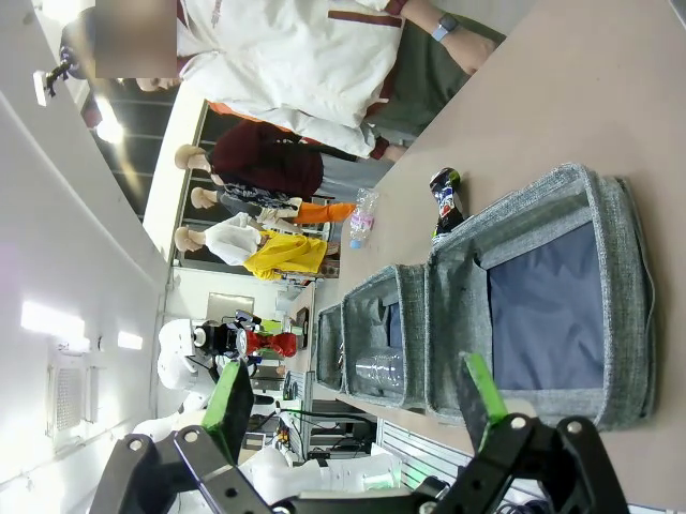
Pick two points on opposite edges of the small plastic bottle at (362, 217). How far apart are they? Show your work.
Physical size ≈ 16.5 cm
Opposite edges: (355, 247), (369, 190)
Size in the image = sqrt((369 - 355)^2 + (247 - 190)^2) = 59 px
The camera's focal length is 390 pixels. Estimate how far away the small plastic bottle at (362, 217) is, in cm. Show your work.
Distance from the camera = focal length * physical size / size in the image = 390 * 16.5 / 59 = 109.1 cm
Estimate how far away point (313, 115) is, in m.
0.85
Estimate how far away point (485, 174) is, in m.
0.54
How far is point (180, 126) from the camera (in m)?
5.70
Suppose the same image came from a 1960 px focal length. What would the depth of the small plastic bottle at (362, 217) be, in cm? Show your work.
Distance from the camera = focal length * physical size / size in the image = 1960 * 16.5 / 59 = 548.1 cm
